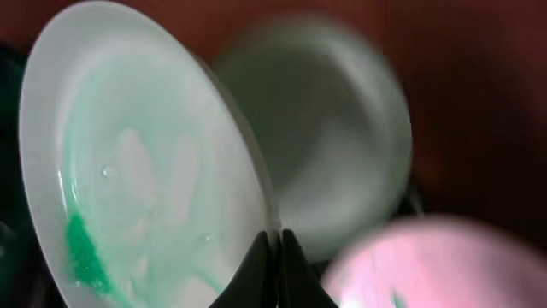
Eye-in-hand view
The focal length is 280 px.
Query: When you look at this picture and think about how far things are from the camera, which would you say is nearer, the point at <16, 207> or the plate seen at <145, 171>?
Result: plate seen at <145, 171>
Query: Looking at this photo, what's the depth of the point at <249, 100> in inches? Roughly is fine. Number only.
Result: 10
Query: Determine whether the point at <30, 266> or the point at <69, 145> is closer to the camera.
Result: point at <69, 145>
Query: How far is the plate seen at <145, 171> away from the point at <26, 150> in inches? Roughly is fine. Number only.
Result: 3
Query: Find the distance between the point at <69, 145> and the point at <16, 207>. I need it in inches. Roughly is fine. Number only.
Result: 7
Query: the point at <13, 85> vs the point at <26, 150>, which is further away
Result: point at <13, 85>
